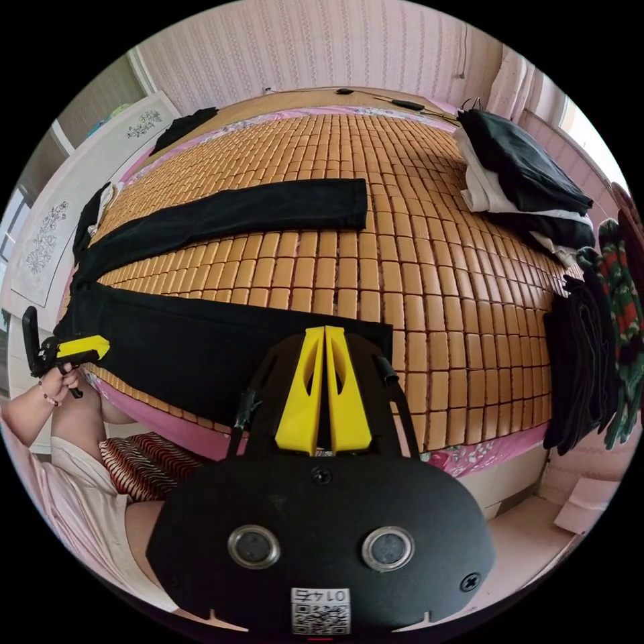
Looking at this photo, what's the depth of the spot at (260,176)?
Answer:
Somewhere near 27.9 cm.
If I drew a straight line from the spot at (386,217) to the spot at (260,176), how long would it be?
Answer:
Around 25.6 cm, point to point.
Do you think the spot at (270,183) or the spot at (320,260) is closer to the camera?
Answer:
The closer one is the spot at (320,260).
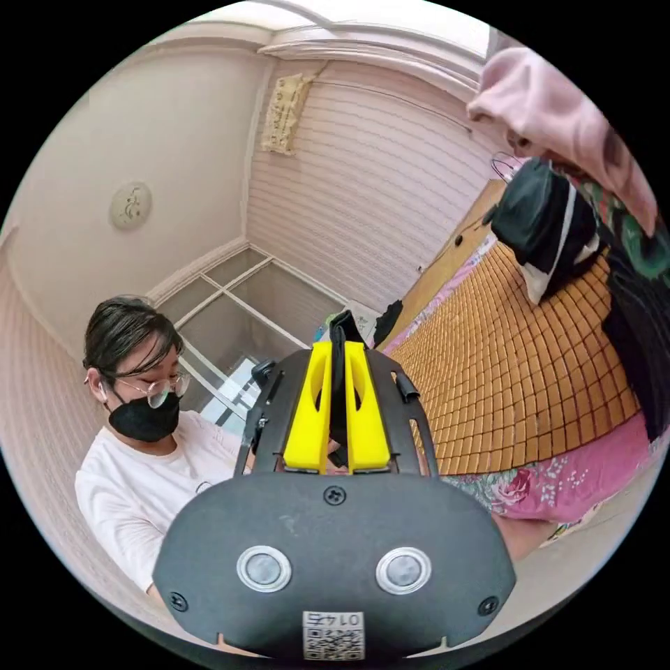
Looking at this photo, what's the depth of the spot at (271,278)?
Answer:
Somewhere near 260.2 cm.
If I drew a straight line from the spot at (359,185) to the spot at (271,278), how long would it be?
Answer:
Around 167.6 cm, point to point.
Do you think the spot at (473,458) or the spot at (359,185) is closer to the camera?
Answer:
The closer one is the spot at (473,458).
